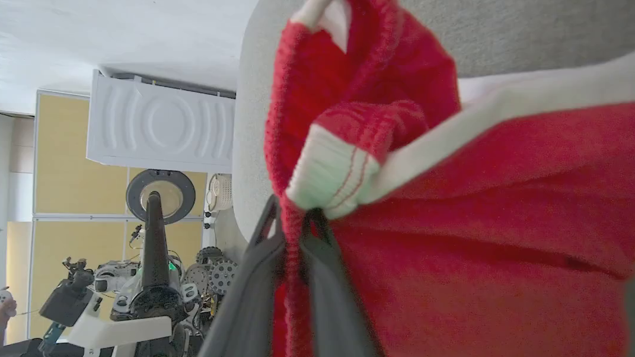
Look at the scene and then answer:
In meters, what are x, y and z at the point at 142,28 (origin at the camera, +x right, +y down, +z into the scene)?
(-0.573, -0.491, 0.881)

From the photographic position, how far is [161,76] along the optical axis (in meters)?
1.293

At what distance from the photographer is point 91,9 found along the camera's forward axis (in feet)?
2.478

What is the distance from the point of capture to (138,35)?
918mm

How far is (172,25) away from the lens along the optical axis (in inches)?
34.20

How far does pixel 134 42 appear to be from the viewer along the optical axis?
3.175 ft

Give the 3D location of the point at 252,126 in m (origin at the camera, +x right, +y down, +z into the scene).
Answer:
(-0.104, -0.084, 0.459)

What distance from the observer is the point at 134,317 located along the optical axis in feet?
0.825

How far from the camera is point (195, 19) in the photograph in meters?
0.837

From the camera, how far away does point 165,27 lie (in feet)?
2.872

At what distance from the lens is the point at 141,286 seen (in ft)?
0.884

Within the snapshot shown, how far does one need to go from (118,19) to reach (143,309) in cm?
95.5

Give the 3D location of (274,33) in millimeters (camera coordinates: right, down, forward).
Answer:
(-58, -195, 380)
